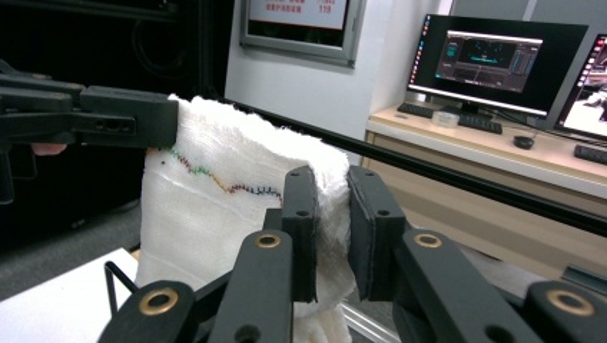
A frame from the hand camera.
### What depth would a depth sensor at the camera report for the surface at 246,135 in centimetres? Number only.
14.4

### Of the surface at 486,92 and the surface at 289,257, which sits deeper in the scene?
surface at 486,92

### Let me check the distance from the surface at 486,92 to the surface at 397,223. [centimetres] Number only.
155.5

### Can you tell how far the surface at 72,127 is from the camera in centimetres? Number only.
12.7

### From the camera, how far is the surface at 397,223 in centimetres? Number only.
7.8

### How far does the surface at 272,256 lie from the point of view of this shot in centimetres? Number only.
6.5

### What distance is the surface at 560,127 from the camera at in centimetres? Number only.
121.5

